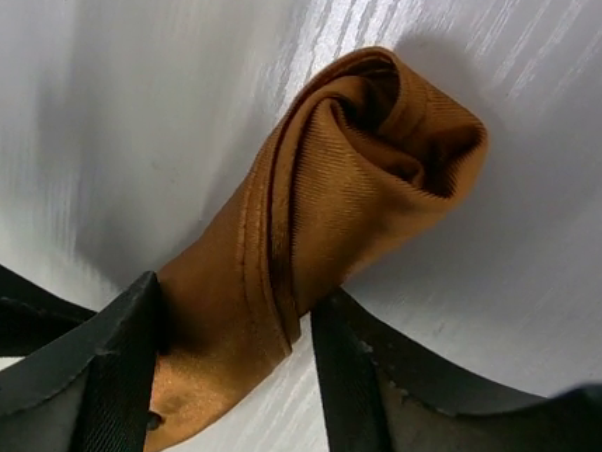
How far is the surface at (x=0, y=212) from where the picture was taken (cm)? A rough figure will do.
approx. 23 centimeters

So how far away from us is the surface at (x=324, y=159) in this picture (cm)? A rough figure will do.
approx. 11 centimeters

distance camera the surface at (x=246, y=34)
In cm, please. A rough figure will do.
approx. 13 centimeters

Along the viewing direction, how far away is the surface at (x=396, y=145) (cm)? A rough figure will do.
approx. 11 centimeters

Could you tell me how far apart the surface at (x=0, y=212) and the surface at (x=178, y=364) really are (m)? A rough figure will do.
approx. 0.13 meters

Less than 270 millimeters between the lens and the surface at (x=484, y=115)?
yes

